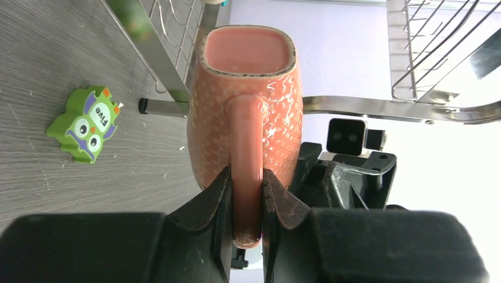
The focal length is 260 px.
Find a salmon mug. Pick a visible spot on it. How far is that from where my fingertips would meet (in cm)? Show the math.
Where the fingertips would meet: pixel (246, 173), depth: about 14.9 cm
Salmon mug: pixel (246, 97), depth: about 11.6 cm
Forward = object depth - fingertip depth = 11.6 - 14.9 = -3.3 cm
Right of the fingertips: about 0.0 cm
Down from the fingertips: about -3.8 cm
Straight-line distance = sqrt(forward^2 + right^2 + down^2) = sqrt((-3.3)^2 + 0.0^2 + (-3.8)^2) = 5.0 cm
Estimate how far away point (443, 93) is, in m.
0.249
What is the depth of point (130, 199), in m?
0.360
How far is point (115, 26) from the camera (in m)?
0.288
